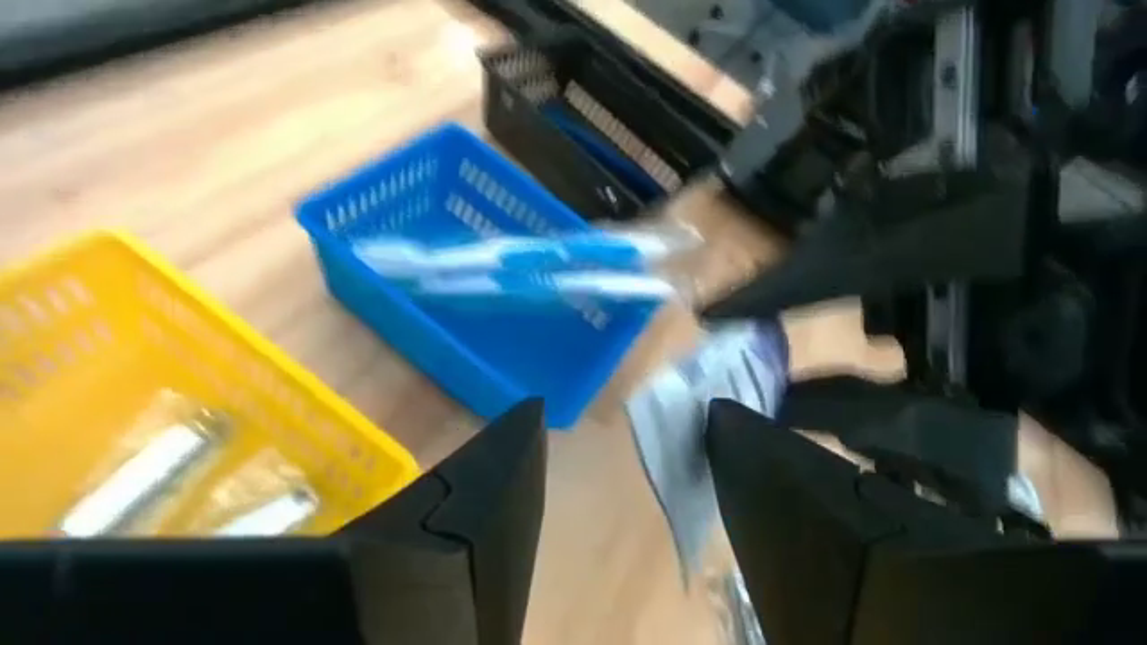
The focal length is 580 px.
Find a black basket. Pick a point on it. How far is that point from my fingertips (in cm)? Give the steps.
Where the fingertips would meet: at (632, 429), depth ≈ 11.0 cm
Black basket: at (586, 113), depth ≈ 46.3 cm
Ahead = object depth - fingertip depth = 46.3 - 11.0 = 35.3 cm
Right of the fingertips ≈ -0.3 cm
Down from the fingertips ≈ -19.0 cm
Total distance = sqrt(ahead^2 + right^2 + down^2) = sqrt(35.3^2 + (-0.3)^2 + (-19.0)^2) = 40.1 cm
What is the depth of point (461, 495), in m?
0.07
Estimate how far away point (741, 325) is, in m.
0.15
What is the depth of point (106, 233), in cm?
21.1
